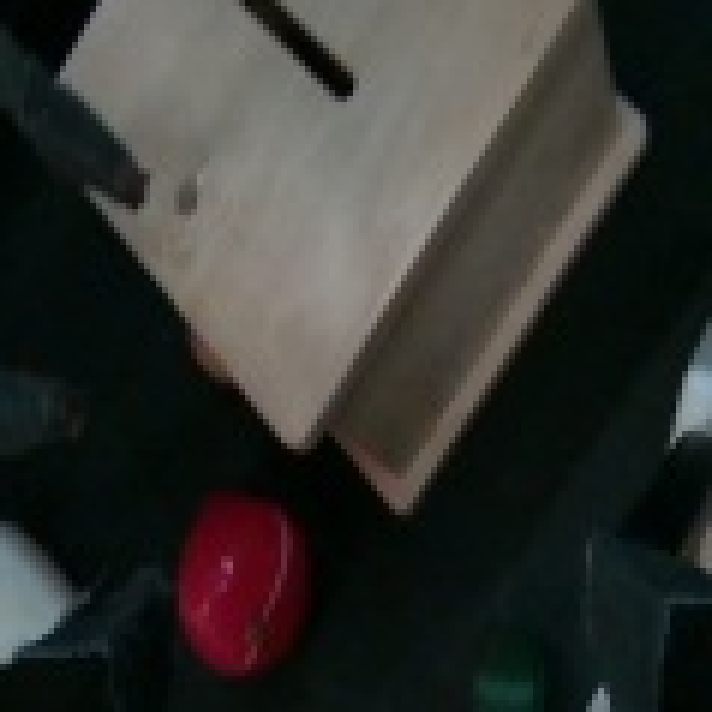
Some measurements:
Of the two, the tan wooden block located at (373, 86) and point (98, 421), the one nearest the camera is the tan wooden block located at (373, 86).
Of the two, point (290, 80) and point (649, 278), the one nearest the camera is point (290, 80).
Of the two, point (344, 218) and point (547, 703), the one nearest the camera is point (344, 218).
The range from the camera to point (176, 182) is 317 millimetres.
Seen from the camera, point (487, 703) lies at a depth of 327 millimetres.
